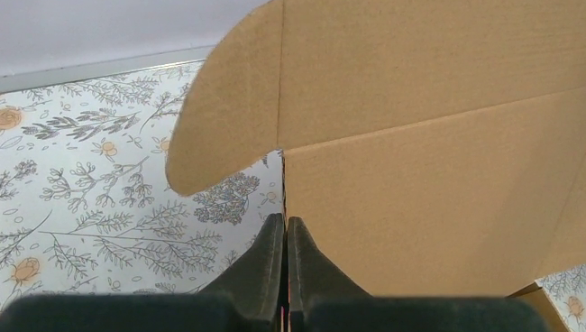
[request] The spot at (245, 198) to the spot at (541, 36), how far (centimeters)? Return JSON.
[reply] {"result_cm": 28}
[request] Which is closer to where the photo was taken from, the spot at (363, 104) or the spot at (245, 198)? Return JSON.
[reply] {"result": "spot at (363, 104)"}
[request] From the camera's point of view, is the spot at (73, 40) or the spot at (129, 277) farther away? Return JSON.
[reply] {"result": "spot at (73, 40)"}
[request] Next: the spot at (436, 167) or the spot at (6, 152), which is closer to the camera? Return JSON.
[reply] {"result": "spot at (436, 167)"}
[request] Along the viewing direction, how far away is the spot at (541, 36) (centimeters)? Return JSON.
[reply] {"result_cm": 19}
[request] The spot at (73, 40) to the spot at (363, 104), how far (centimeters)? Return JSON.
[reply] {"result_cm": 40}
